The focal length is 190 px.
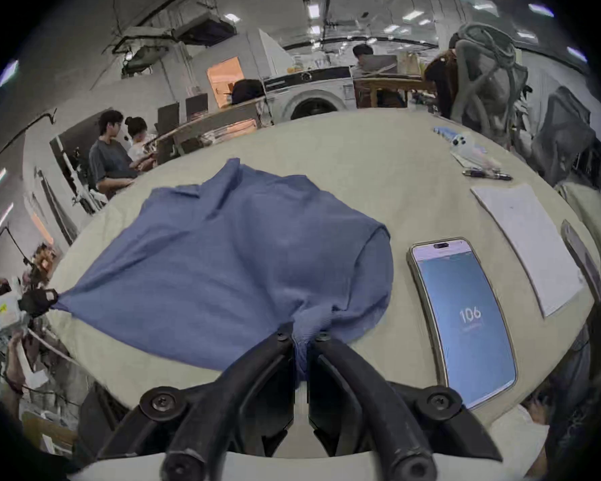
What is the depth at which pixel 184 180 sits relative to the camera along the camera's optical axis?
0.434 metres

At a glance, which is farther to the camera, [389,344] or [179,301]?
[179,301]

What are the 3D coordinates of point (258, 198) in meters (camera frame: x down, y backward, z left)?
(-0.044, -0.196, 0.044)

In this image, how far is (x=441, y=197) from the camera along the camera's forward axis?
0.681ft

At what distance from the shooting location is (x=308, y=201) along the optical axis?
19.8 cm

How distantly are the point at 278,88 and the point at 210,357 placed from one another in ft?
4.438

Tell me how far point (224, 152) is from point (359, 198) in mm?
497

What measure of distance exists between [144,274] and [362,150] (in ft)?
1.350

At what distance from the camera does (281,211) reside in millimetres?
184

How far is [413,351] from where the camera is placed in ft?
0.344

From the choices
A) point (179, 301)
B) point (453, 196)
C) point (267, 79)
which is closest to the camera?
point (179, 301)

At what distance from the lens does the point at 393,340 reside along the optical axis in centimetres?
11.5

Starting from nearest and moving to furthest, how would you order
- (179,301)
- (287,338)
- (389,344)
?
(287,338)
(389,344)
(179,301)

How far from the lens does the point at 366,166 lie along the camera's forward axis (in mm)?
290

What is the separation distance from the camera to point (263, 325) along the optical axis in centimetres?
12.8

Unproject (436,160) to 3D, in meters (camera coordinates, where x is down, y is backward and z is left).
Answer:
(-0.150, -0.281, -0.255)

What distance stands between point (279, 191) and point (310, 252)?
99 mm

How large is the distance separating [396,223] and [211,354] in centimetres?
21.2

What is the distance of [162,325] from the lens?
0.437 ft

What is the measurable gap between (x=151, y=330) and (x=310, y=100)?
1.353 meters

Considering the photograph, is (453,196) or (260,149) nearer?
(453,196)

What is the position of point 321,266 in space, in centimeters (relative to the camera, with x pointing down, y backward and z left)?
(1.9, -13.7, -1.5)

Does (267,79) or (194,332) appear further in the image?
(267,79)
